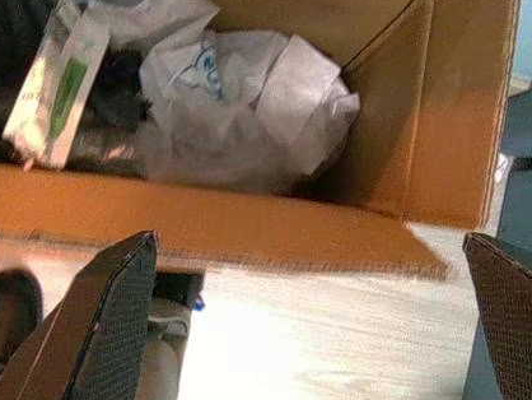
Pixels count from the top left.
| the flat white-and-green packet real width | 5.0 centimeters |
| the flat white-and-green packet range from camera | 37.8 centimeters |
